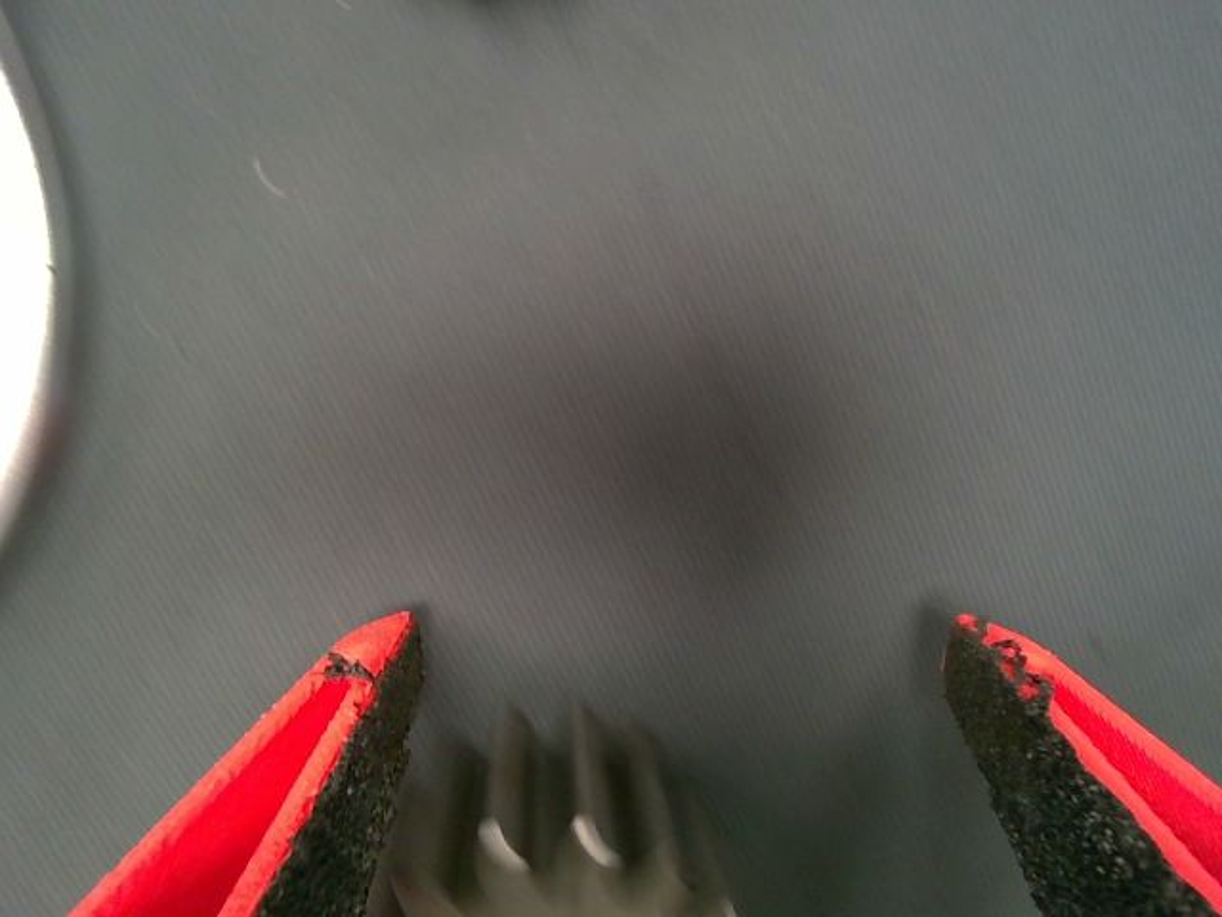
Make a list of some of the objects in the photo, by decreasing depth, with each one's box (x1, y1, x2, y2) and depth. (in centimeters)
metal fork: [388, 707, 735, 917], 9.0 cm
white plate: [0, 21, 59, 543], 8.1 cm

